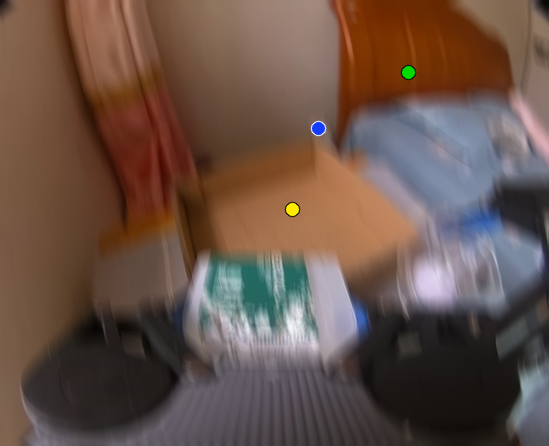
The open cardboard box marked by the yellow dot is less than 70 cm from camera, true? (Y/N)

Y

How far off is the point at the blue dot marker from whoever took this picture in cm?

112.6 cm

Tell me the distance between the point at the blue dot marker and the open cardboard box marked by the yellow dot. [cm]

88.9 cm

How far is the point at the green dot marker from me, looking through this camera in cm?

84.9 cm

